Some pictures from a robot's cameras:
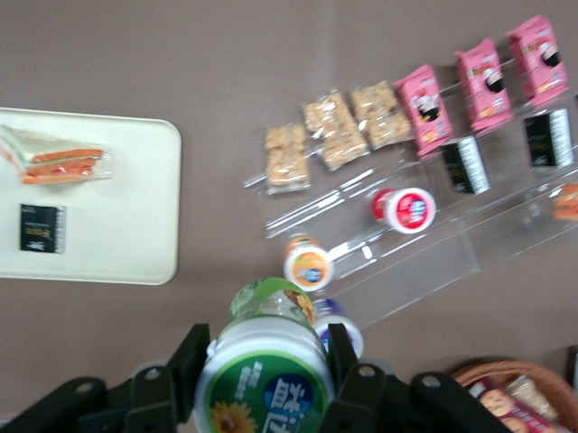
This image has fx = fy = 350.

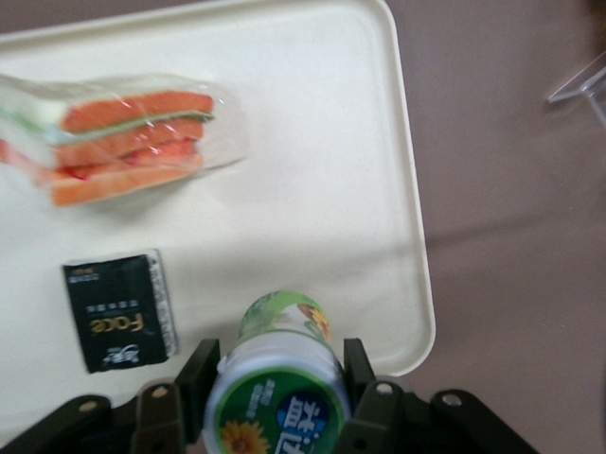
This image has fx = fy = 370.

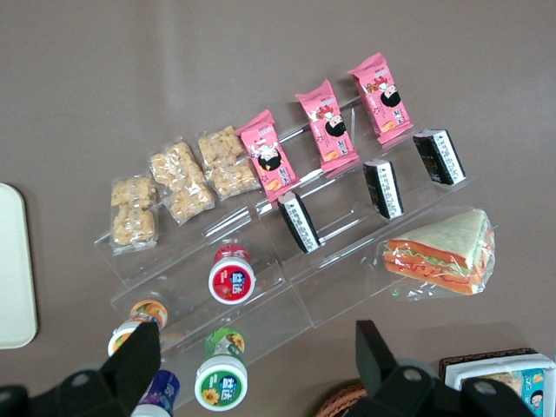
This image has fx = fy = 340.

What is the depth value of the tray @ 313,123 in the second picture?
about 0.247 metres
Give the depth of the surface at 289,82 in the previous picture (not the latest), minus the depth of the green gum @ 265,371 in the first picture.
0.120 metres
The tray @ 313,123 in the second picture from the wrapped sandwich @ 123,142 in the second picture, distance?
about 0.122 metres
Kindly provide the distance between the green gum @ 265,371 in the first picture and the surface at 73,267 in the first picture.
about 0.563 metres
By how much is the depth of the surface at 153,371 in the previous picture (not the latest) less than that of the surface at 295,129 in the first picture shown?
0.275 metres
